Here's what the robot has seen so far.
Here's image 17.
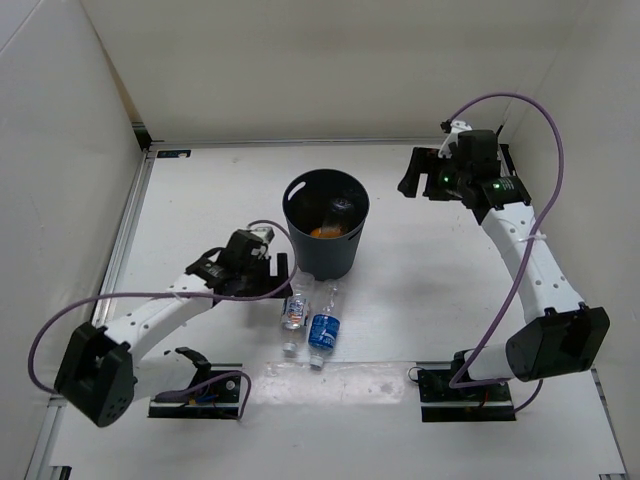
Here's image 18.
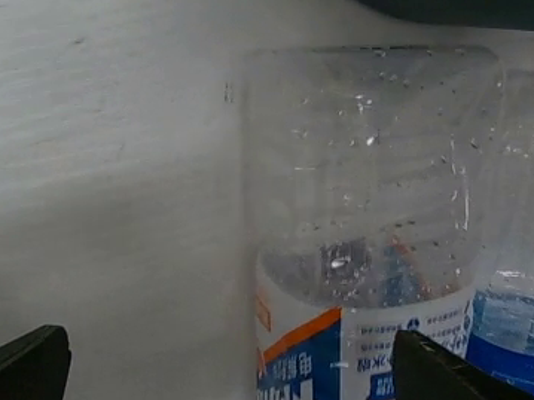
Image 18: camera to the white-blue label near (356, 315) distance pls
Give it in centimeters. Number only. 16.9
